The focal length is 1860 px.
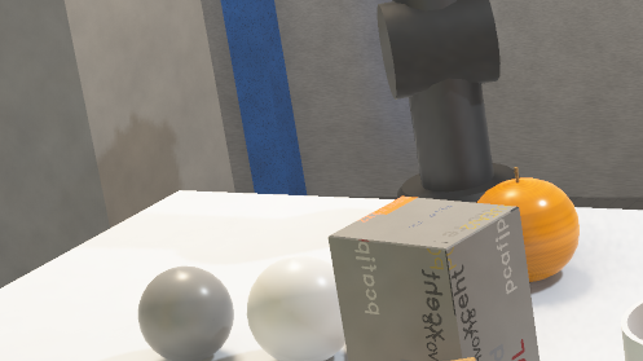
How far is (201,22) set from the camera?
7.186 feet

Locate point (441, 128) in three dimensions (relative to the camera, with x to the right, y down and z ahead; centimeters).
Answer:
(8.4, -3.6, 130.3)

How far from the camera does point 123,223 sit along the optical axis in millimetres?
1490

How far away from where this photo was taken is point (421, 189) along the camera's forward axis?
4.369 feet

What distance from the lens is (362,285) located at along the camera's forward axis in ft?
3.23

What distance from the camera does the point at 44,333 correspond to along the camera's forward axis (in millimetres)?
1271

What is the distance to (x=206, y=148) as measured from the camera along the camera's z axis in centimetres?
220.6

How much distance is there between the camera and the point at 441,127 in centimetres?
130.3

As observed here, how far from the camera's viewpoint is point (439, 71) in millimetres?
1285

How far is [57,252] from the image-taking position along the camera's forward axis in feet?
6.97
